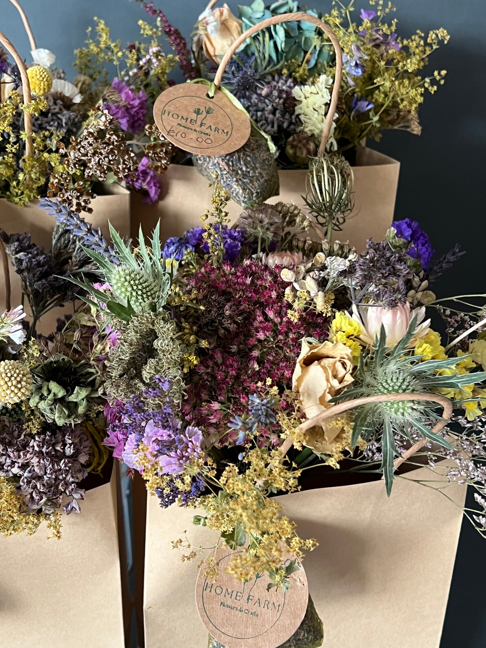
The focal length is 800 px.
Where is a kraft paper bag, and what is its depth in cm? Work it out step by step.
Position in the image: (197, 199)
Opposite edges: (132, 204), (396, 195)
Size in pixels = sqrt((396 - 132)**2 + (204 - 195)**2) = 264 px
True size ~ 17.9 cm
Depth = focal length * true size / size in pixels = 800 * 17.9 / 264 = 54.2 cm
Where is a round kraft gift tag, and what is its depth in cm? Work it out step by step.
Position in the image: (200, 120)
Opposite edges: (155, 104), (247, 137)
Size in pixels = sqrt((247 - 155)**2 + (137 - 104)**2) = 98 px
True size ~ 5.9 cm
Depth = focal length * true size / size in pixels = 800 * 5.9 / 98 = 48.2 cm
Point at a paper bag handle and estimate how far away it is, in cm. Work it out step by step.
Position in the image: (378, 399)
Opposite edges: (285, 439), (451, 412)
Size in pixels = sqrt((451 - 285)**2 + (439 - 412)**2) = 168 px
True size ~ 8.3 cm
Depth = focal length * true size / size in pixels = 800 * 8.3 / 168 = 39.5 cm
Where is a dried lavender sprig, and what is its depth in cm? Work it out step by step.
Position in the image: (79, 228)
Opposite edges: (41, 198), (119, 261)
Size in pixels = sqrt((119 - 41)**2 + (261 - 198)**2) = 100 px
True size ~ 5.8 cm
Depth = focal length * true size / size in pixels = 800 * 5.8 / 100 = 46.4 cm
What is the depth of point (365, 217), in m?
0.544
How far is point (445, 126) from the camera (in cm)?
65.3
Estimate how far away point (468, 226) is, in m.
0.686
